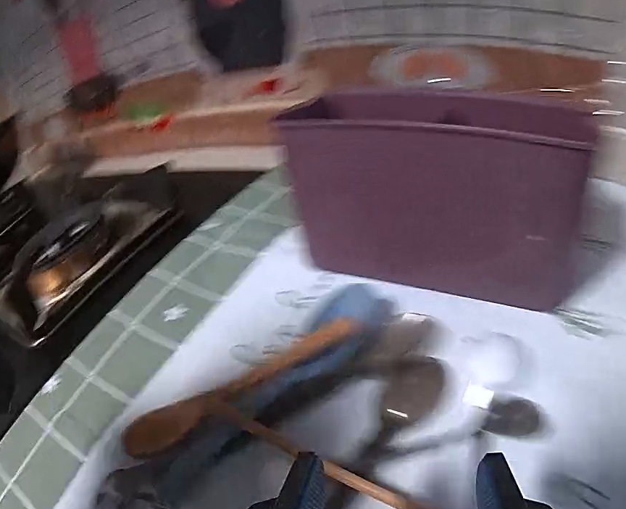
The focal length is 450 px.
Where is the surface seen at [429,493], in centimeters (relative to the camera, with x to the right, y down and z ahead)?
(4.7, 9.9, 16.1)

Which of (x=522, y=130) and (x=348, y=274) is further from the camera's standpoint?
(x=348, y=274)

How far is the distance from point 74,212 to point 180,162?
17.9cm

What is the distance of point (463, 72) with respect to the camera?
386mm

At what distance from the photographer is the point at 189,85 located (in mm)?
583

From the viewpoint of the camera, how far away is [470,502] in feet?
0.502

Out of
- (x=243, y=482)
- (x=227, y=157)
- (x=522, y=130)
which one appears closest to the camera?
(x=243, y=482)

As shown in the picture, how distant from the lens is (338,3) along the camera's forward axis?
41.3cm

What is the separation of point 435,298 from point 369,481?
0.127 m

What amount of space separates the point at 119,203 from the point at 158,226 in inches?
4.83

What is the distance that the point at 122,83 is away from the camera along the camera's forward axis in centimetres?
65.4

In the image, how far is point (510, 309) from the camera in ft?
0.790

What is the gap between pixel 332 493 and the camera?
171 millimetres

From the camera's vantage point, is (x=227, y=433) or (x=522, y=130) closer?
(x=227, y=433)

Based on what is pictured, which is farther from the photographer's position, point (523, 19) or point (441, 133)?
point (523, 19)

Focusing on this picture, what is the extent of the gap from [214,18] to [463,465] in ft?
1.799

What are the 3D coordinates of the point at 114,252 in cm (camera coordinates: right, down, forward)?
(-18.6, -1.0, 38.8)

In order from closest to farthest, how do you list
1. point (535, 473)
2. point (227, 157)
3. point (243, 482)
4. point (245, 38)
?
1. point (535, 473)
2. point (243, 482)
3. point (245, 38)
4. point (227, 157)

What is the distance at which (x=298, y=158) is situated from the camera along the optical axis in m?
0.263

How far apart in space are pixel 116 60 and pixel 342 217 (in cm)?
58.4

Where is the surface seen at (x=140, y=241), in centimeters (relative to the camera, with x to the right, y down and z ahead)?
(-16.1, -1.8, 39.8)

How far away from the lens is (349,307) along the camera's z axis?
24.5 cm

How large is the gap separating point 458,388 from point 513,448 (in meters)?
0.043
